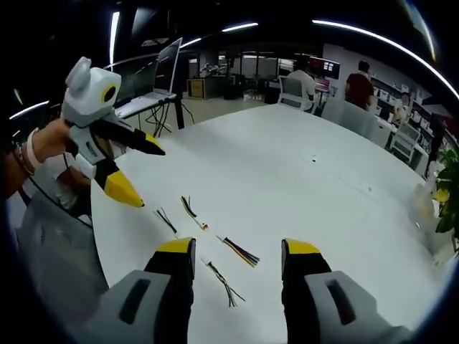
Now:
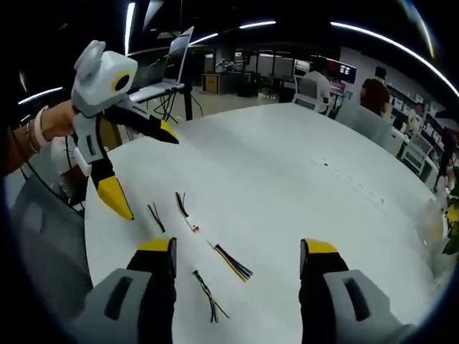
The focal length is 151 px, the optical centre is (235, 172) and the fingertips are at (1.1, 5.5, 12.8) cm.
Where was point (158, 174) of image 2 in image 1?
[160, 181]
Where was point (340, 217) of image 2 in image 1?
[331, 207]
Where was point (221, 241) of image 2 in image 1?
[228, 234]
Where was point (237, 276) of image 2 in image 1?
[246, 263]
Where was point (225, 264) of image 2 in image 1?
[235, 253]
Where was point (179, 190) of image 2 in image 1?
[184, 194]
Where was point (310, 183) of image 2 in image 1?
[302, 178]
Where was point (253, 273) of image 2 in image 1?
[260, 259]
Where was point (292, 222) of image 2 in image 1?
[288, 215]
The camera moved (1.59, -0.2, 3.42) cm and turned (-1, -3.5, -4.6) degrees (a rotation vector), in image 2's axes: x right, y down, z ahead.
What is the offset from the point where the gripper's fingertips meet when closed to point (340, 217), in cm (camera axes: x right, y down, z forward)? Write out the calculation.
Match in image 1: (331, 207)
Lens distortion: too large to triangulate
Estimated depth ≈ 23.5 cm
Right of the camera ≈ 20.7 cm
Down from the camera ≈ 8.9 cm
From the fingertips = (right, down, depth) - fingertips = (20.7, 8.9, 23.5) - (1.1, 5.5, 12.8) = (19.6, 3.4, 10.7) cm
Between the fingers? no
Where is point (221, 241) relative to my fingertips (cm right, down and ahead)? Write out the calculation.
Match in image 1: (228, 234)
Lens distortion: too large to triangulate
Estimated depth ≈ 20.6 cm
Right of the camera ≈ -2.0 cm
Down from the camera ≈ 10.2 cm
From the fingertips = (right, down, depth) - fingertips = (-2.0, 10.2, 20.6) - (1.1, 5.5, 12.8) = (-3.1, 4.7, 7.8) cm
Between the fingers? no
